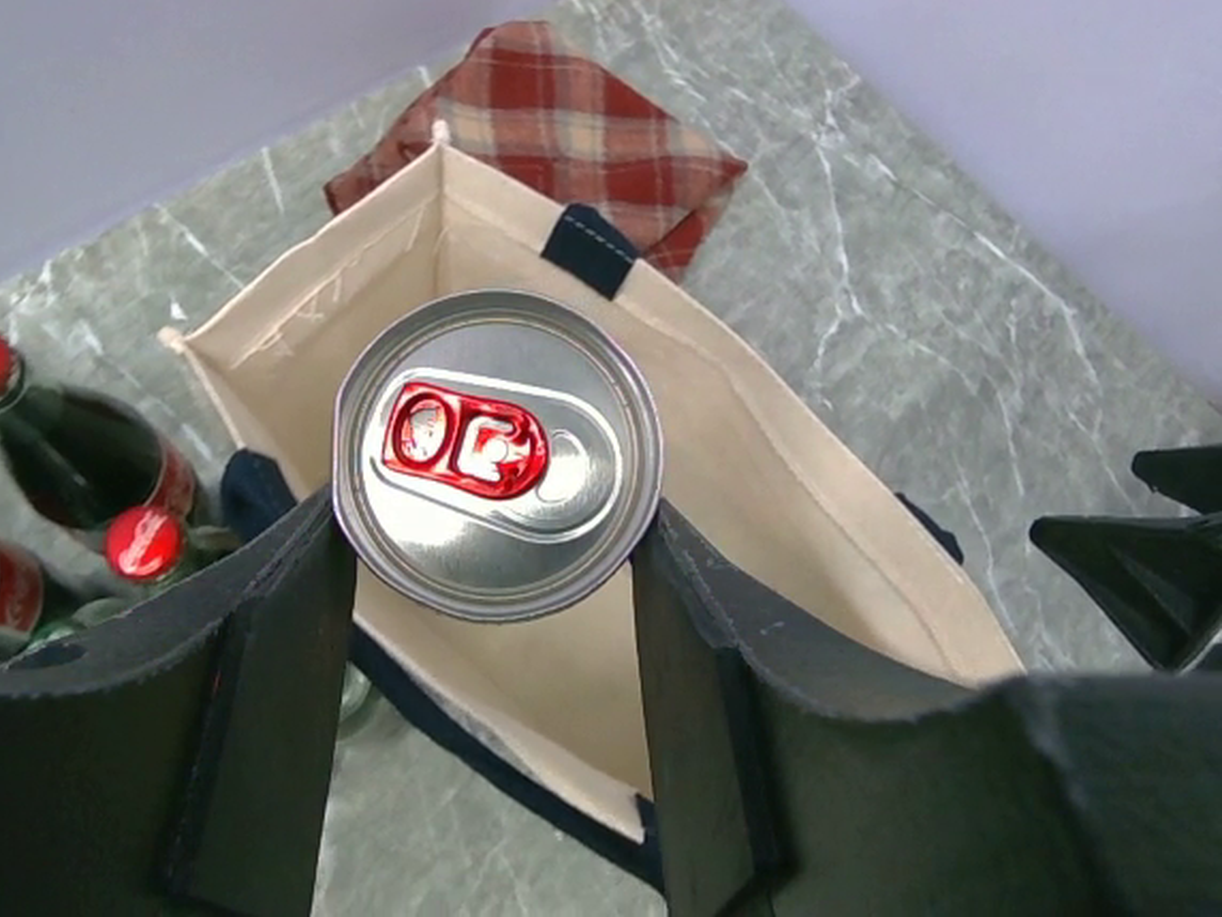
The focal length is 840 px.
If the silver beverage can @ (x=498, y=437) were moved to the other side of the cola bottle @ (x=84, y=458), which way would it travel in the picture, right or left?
left
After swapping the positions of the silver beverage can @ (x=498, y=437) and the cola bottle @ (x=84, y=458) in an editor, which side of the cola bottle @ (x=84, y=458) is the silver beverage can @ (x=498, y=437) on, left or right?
left
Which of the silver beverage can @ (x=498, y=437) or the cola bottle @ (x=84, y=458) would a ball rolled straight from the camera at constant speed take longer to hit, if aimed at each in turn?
the cola bottle
